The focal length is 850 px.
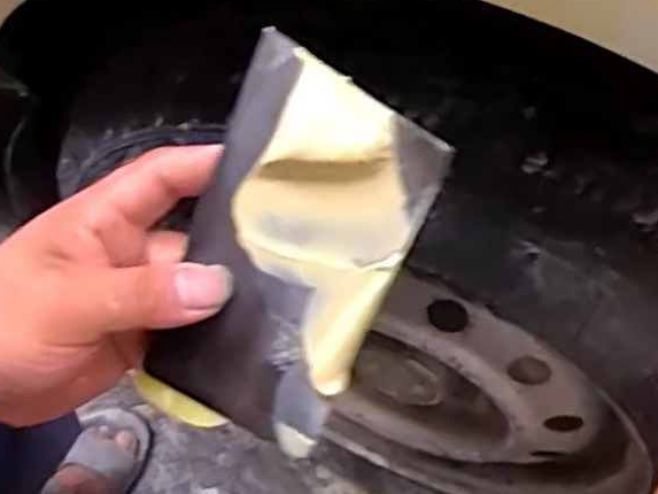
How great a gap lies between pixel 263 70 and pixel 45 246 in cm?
9.9

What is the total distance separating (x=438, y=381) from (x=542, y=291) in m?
0.228

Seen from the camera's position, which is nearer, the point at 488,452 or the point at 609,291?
the point at 609,291

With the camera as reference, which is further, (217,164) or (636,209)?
(636,209)

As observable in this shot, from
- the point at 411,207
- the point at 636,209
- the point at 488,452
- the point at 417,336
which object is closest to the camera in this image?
the point at 411,207

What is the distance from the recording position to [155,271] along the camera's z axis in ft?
1.003

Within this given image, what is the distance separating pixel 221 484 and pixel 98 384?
615 millimetres

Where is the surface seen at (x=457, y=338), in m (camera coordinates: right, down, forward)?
(0.084, 0.060, 0.561)

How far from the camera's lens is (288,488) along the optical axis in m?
0.910

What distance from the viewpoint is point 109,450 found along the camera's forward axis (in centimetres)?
88.0

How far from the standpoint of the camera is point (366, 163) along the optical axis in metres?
0.285

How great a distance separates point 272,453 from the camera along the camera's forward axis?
0.925 m

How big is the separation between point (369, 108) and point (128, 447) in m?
0.705

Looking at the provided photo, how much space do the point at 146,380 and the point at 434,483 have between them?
0.531m

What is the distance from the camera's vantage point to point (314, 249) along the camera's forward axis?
0.978 feet

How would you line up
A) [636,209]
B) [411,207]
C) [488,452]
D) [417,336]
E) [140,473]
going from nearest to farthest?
[411,207]
[636,209]
[417,336]
[488,452]
[140,473]

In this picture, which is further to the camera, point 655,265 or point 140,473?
point 140,473

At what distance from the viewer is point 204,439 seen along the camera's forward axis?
936mm

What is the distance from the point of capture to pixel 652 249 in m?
0.403

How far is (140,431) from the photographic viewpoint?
3.029 feet

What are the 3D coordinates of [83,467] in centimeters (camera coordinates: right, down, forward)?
(-25.0, 22.4, 85.0)

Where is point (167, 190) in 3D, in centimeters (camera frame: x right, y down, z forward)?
(-5.9, -2.1, 30.8)

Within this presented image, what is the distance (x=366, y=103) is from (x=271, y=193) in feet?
0.151
